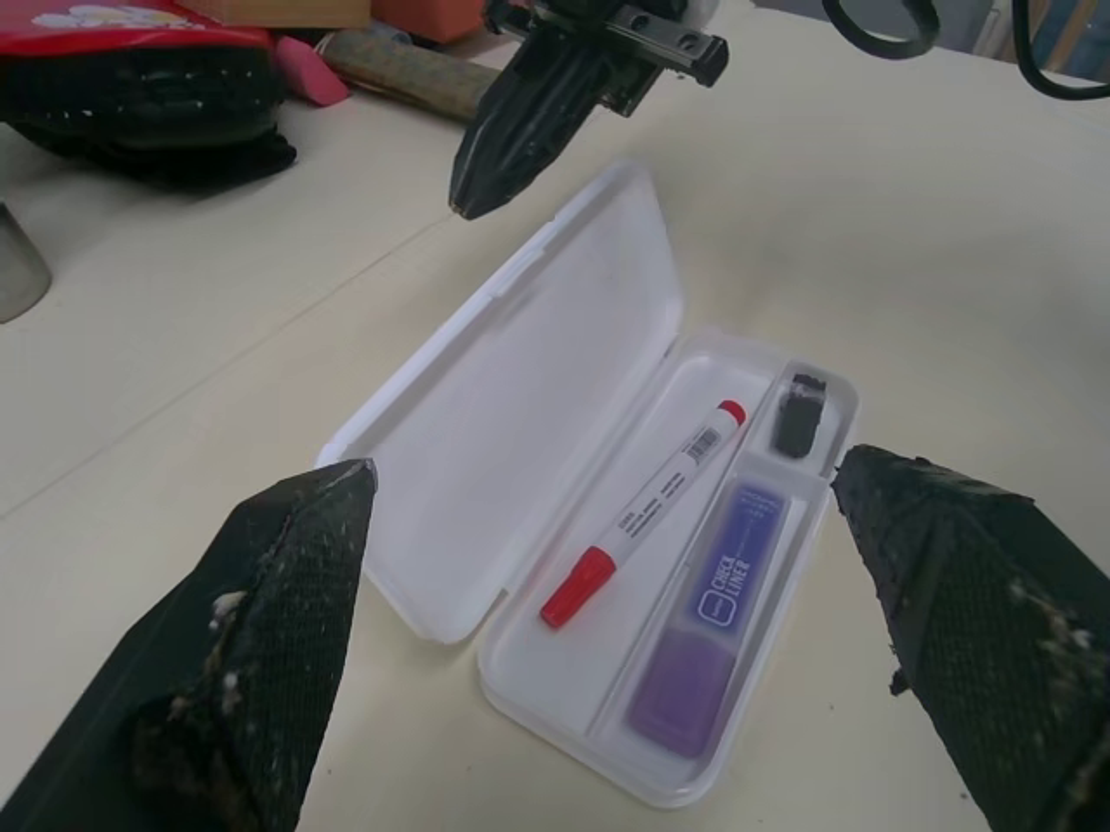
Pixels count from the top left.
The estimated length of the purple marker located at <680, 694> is 4.0 inches.
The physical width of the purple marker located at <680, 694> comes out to 0.9 inches.
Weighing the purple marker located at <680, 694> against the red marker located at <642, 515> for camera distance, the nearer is the purple marker.
